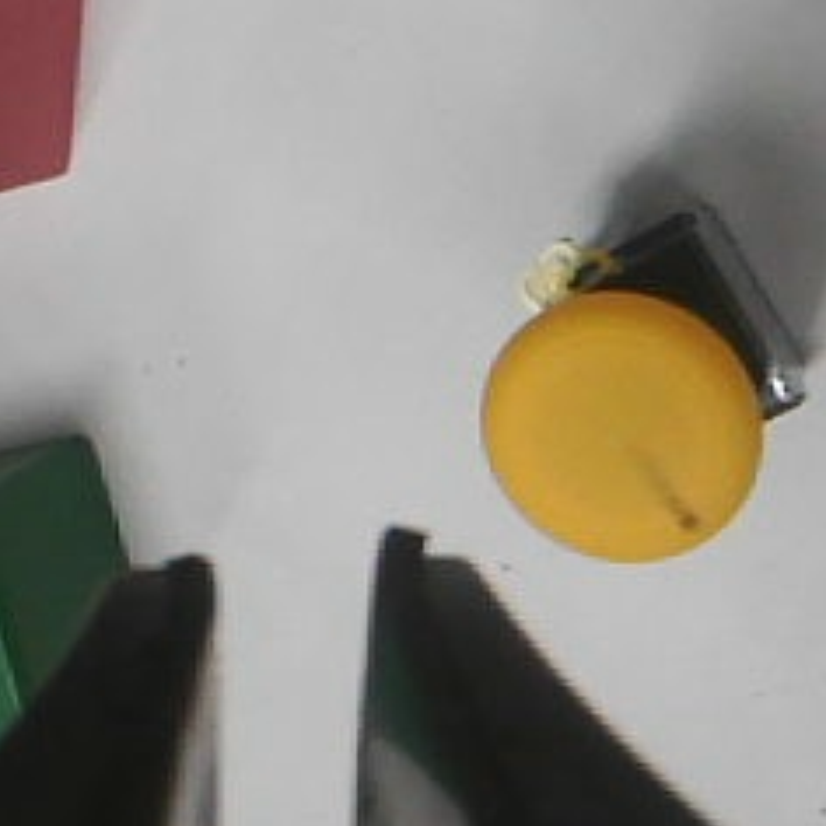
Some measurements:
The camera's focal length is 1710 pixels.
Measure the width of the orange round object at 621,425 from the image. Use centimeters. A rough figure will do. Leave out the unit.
4

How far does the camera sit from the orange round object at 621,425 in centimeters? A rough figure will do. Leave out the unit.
23

